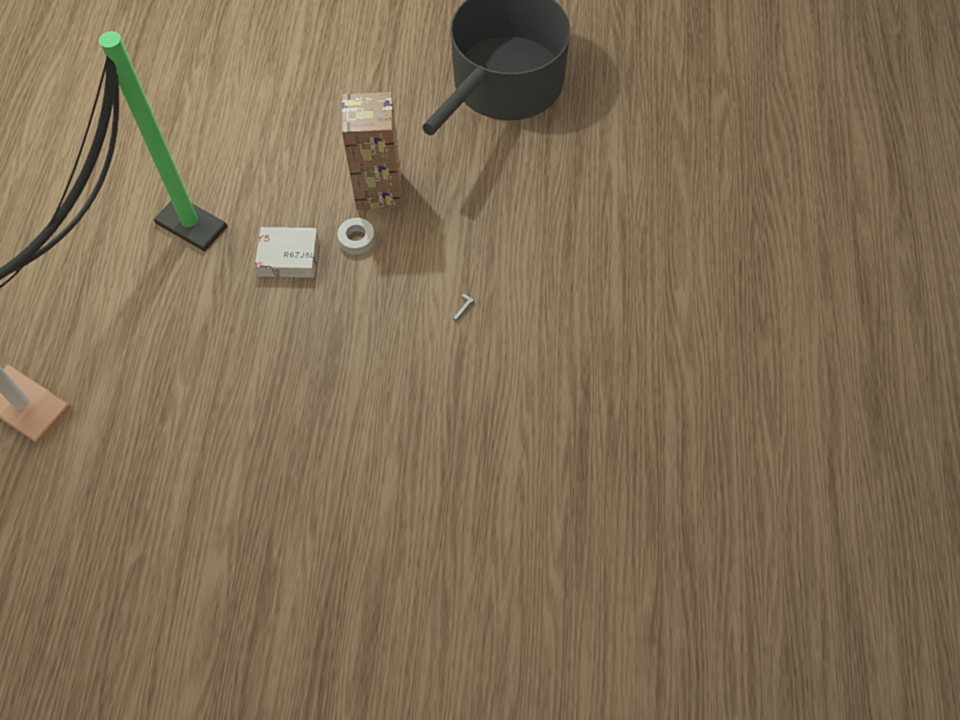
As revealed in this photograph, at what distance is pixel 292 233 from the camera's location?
1.609 metres

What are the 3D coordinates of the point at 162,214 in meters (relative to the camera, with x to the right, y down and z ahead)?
(-0.512, -0.235, 1.644)

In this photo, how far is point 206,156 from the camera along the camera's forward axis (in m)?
1.717

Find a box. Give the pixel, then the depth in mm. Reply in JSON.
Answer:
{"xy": [372, 149], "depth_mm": 1533}

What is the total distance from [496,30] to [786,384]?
815 millimetres

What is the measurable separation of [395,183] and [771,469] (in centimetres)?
71.7

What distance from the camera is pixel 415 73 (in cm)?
180.1

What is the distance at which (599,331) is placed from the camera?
1.558m

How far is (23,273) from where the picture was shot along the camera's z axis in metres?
1.611

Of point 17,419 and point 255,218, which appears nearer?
point 17,419

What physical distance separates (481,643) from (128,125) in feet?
3.494

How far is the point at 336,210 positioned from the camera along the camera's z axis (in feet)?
5.461

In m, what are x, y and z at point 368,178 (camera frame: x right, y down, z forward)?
(-0.174, -0.284, 1.594)

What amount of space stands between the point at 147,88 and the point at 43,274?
0.399 meters

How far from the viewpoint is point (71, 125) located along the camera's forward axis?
68.88 inches

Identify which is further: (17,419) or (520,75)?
(520,75)

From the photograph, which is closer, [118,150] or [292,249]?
[292,249]

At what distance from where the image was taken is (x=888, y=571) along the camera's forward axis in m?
1.383
